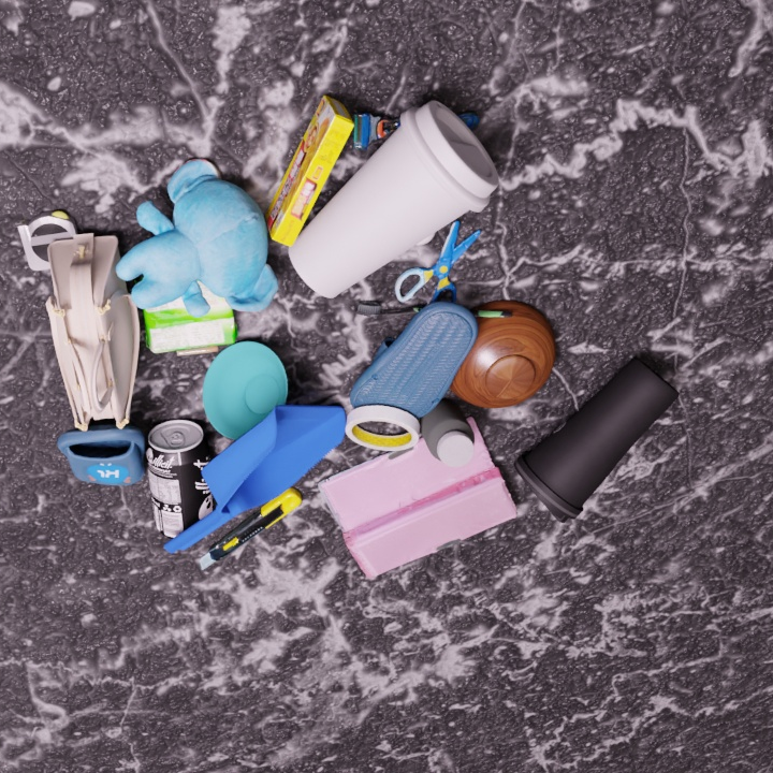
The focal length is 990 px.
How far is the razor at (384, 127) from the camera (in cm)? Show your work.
Edge pixels: (352, 130), (476, 128)
Actual span across the view ≈ 13.7 cm
Span in pixels = √((476 − 352)² + (130 − 128)²) = 124 px
Depth = focal length × actual span ÷ span in pixels = 990 × 13.7 ÷ 124 = 109.4 cm
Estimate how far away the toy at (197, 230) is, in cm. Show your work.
Edge pixels: (116, 273), (274, 273)
Actual span across the view ≈ 17.6 cm
Span in pixels = 274 − 116 = 158 px
Depth = focal length × actual span ÷ span in pixels = 990 × 17.6 ÷ 158 = 110.3 cm
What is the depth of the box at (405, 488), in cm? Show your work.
Edge pixels: (342, 535), (499, 469)
Actual span across the view ≈ 23.2 cm
Span in pixels = √((499 − 342)² + (535 − 469)²) = 170 px
Depth = focal length × actual span ÷ span in pixels = 990 × 23.2 ÷ 170 = 135.1 cm
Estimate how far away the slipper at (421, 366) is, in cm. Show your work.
Edge pixels: (459, 304), (387, 405)
Actual span across the view ≈ 15.3 cm
Span in pixels = √((459 − 387)² + (405 − 304)²) = 124 px
Depth = focal length × actual span ÷ span in pixels = 990 × 15.3 ÷ 124 = 122.2 cm
